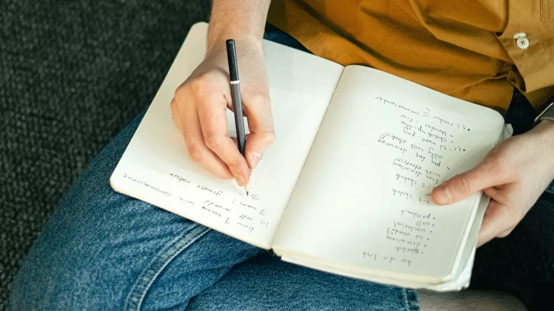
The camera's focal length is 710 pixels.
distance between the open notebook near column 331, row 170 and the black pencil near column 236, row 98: 9 centimetres.
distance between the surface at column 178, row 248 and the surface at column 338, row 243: 13 centimetres.
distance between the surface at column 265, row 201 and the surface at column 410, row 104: 15 centimetres.
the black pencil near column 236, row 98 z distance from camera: 53 centimetres.
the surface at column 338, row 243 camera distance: 52 centimetres.
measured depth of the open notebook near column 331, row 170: 55 centimetres.
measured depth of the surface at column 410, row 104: 58 centimetres.
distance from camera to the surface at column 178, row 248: 56 centimetres.
